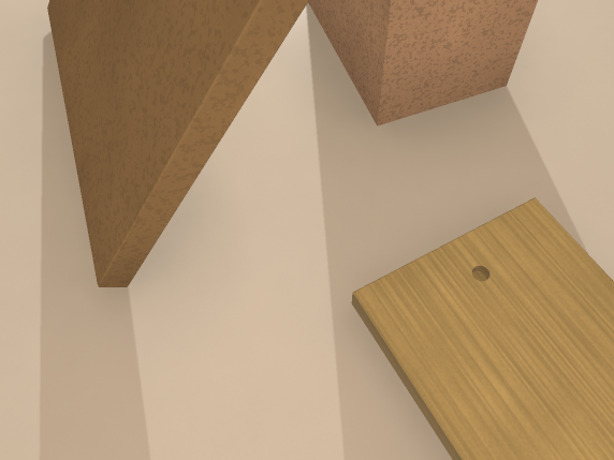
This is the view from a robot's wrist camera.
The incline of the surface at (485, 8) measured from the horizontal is 90°.
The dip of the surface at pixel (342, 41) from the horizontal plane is 90°.
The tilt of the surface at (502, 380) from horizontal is 0°.
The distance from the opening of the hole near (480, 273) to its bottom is 4mm.
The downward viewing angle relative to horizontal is 60°.
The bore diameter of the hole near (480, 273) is 6mm.
